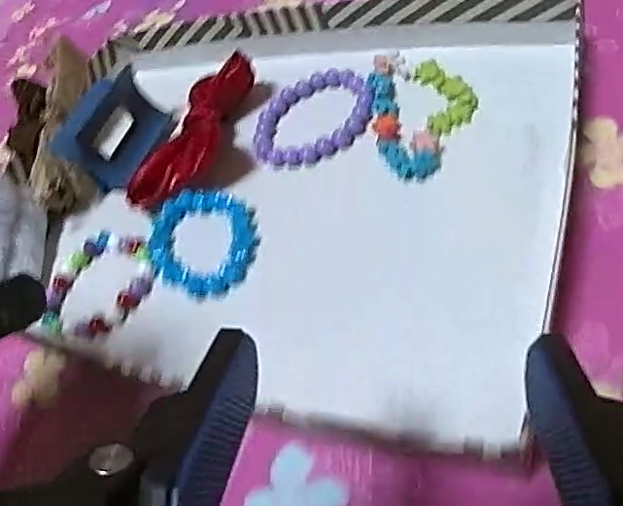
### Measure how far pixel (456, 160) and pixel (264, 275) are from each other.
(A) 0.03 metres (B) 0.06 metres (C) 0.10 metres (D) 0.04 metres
C

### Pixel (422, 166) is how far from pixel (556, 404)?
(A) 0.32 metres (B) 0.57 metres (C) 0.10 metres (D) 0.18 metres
D

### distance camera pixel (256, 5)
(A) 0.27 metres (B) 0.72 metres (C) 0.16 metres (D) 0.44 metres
D

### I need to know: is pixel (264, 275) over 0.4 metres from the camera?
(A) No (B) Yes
A

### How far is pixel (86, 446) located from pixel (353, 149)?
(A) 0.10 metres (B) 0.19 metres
B

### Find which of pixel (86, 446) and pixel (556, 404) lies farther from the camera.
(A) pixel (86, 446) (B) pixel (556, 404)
A

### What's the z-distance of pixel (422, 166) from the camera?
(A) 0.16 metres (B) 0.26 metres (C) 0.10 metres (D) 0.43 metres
B

